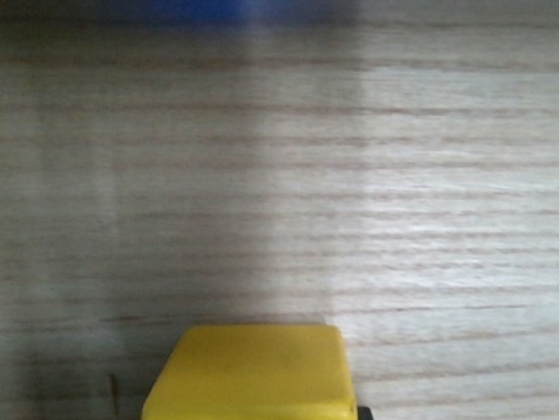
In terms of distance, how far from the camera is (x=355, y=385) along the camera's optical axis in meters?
0.174

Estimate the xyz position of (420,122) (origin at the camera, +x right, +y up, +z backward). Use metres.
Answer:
(0.044, 0.027, -0.163)

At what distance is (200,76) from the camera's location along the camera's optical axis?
0.523ft

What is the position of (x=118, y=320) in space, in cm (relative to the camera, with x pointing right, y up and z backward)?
(-5.2, -3.6, -16.8)

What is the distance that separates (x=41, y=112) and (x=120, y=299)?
0.201 feet

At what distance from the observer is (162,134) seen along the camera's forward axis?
0.529 feet

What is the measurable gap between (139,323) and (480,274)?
0.113 m

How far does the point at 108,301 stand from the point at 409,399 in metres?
0.106

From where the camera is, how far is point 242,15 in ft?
0.517

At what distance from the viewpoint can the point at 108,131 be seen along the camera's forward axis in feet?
0.527

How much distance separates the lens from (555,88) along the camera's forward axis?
163 millimetres

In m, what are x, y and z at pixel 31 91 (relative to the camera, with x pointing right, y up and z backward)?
(-0.073, 0.035, -0.158)

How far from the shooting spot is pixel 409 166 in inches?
6.48

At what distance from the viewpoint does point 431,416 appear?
6.91 inches

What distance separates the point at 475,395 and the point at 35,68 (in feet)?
0.577

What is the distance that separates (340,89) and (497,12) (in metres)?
0.053

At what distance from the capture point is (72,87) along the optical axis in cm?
15.9

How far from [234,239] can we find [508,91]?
0.320 feet
